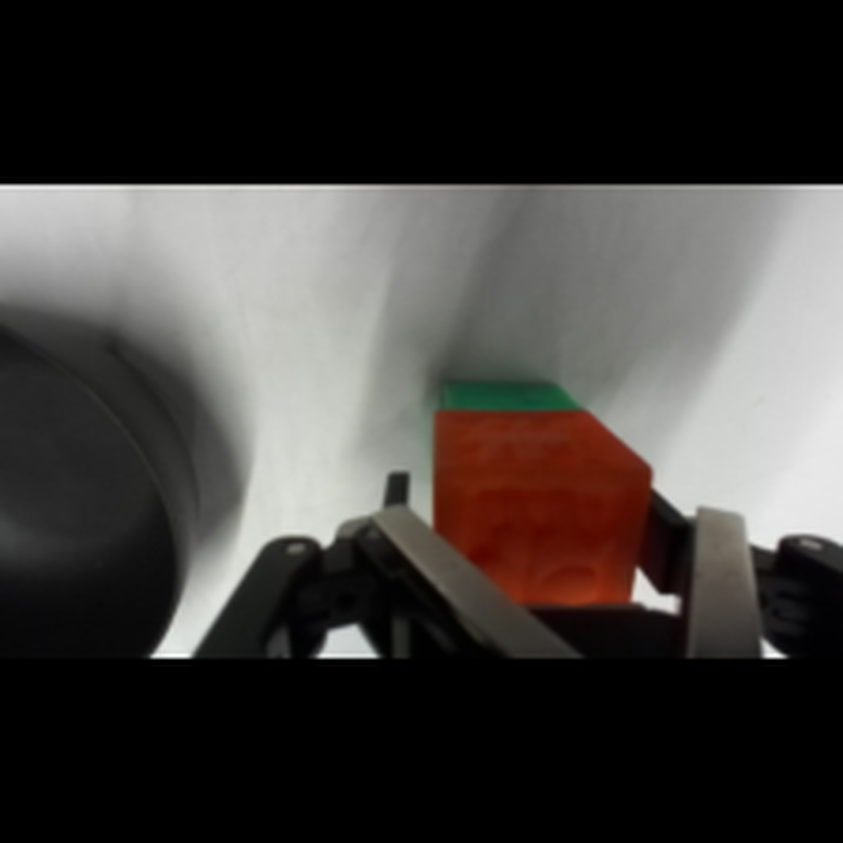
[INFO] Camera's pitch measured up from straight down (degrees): 18
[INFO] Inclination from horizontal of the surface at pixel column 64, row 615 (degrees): 64
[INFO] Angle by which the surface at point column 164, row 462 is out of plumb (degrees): 14
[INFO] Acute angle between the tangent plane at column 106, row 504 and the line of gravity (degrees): 89
